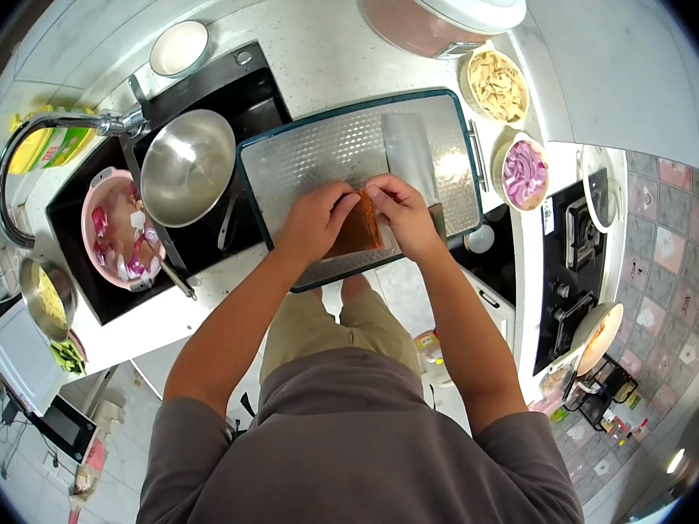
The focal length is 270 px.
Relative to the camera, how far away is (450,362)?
0.348 meters

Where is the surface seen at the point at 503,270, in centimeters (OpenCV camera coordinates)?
(79.0, 4.4, 121.3)

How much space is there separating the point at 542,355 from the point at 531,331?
0.528m

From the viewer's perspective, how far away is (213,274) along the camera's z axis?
0.483 m

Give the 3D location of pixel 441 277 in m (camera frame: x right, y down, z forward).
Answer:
(0.122, 0.020, 0.340)

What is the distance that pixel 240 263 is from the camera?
0.477m

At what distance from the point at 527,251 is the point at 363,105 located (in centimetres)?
54.1

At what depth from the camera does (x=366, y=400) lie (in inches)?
11.40

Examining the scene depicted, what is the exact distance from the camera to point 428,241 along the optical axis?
337mm

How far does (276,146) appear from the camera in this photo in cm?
40.6

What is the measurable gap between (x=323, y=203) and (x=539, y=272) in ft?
2.123

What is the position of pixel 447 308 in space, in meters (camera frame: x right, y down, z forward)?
(0.131, 0.062, 0.341)

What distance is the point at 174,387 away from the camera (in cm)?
23.2

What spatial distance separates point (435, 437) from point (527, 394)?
1.001 m

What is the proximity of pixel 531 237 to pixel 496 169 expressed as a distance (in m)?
0.232

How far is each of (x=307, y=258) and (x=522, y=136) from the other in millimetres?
491

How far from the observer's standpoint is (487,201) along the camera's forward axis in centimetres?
52.4

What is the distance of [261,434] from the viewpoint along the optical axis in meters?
0.237
